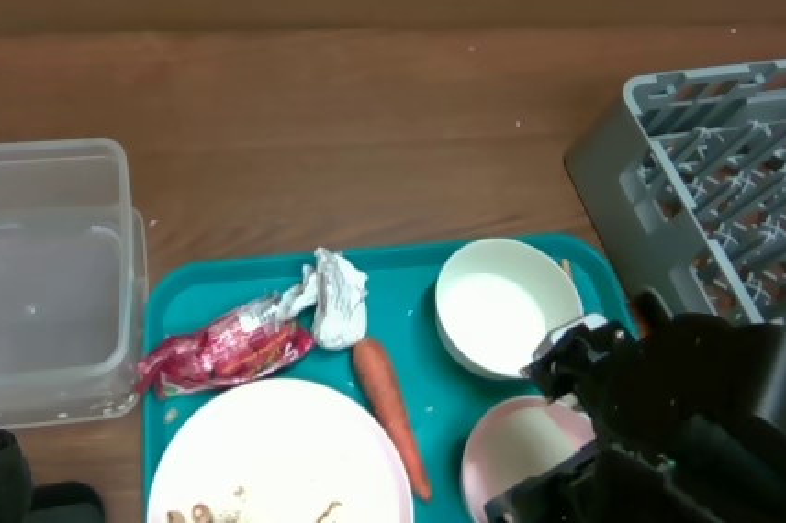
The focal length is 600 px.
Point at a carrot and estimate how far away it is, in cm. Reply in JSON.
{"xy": [370, 355], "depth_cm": 47.0}
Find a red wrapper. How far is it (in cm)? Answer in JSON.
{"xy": [213, 358], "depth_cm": 46.3}
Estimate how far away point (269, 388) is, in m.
0.456
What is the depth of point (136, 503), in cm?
43.2
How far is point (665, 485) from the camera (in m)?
0.077
